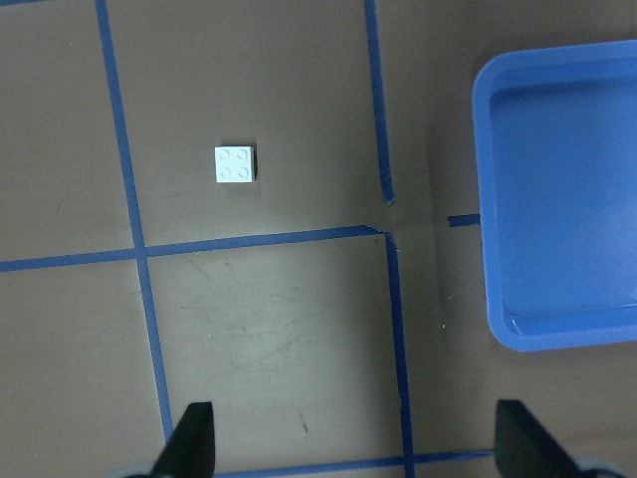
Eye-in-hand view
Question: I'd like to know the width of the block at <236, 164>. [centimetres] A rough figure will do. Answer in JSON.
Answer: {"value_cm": 4}

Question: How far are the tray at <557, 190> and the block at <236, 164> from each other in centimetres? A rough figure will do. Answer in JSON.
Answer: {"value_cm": 32}

